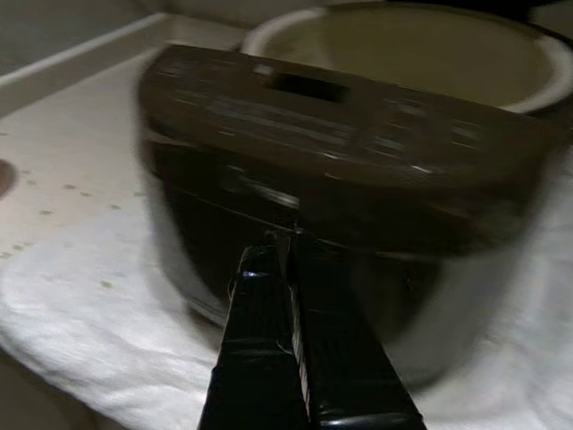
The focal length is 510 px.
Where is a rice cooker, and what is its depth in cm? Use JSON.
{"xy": [373, 134], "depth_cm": 23.8}
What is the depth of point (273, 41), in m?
0.421
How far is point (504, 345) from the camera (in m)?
0.372
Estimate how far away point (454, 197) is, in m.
0.222
